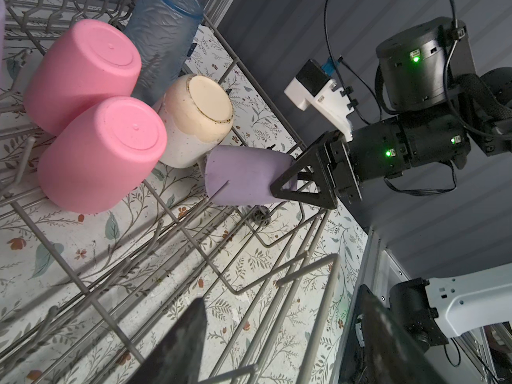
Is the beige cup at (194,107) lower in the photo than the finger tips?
No.

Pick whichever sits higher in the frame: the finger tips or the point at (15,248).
The point at (15,248).

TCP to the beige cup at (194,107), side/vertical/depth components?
Left by 99 millimetres, then up by 4 millimetres, then forward by 234 millimetres.

